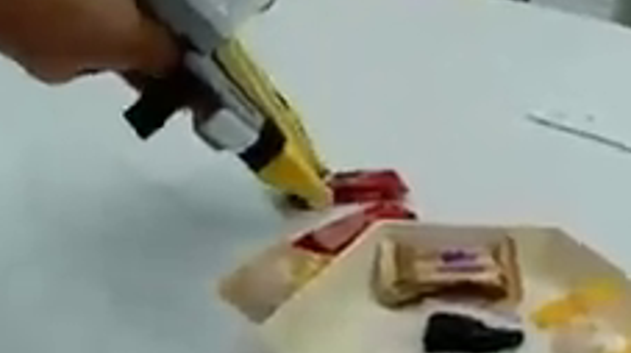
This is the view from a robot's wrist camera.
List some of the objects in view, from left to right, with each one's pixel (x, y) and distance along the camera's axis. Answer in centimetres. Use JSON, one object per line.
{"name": "red snack packet", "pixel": [329, 240], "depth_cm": 36.5}
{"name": "red snack packet", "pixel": [354, 187], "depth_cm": 43.3}
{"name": "gold wrapped candy", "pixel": [485, 268], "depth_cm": 32.6}

